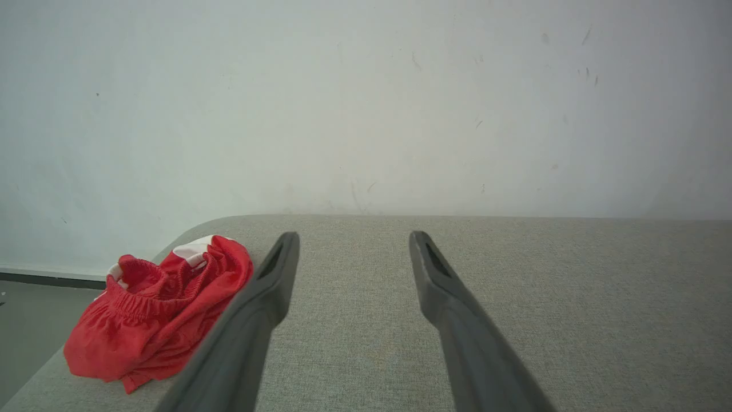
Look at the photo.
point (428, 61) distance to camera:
47 centimetres.
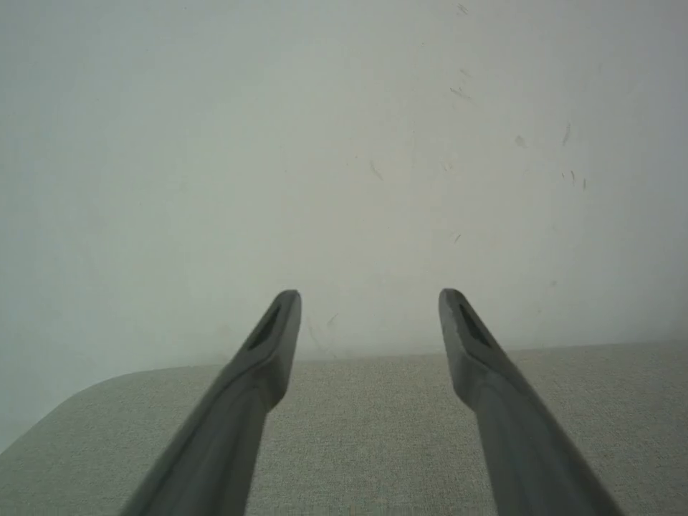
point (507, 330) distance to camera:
57 centimetres.
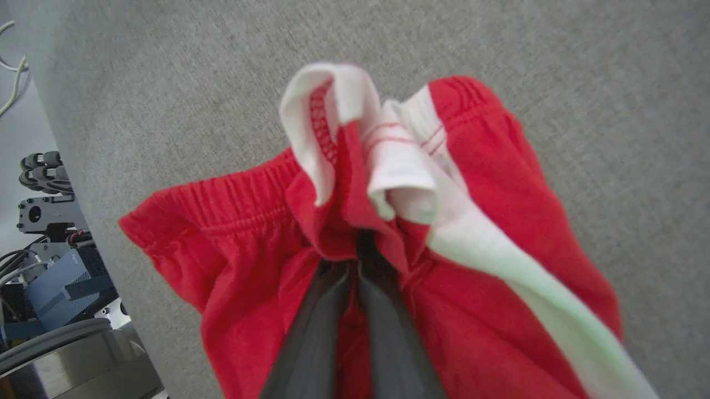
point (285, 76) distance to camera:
12 centimetres.
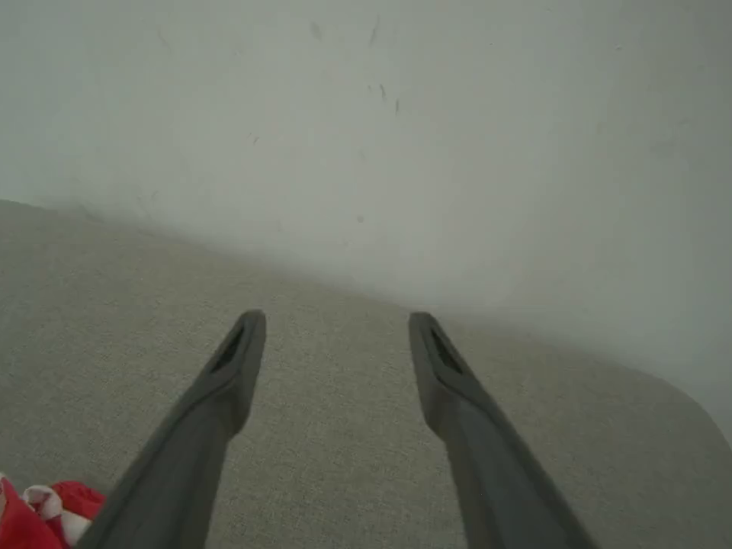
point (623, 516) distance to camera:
31 centimetres.
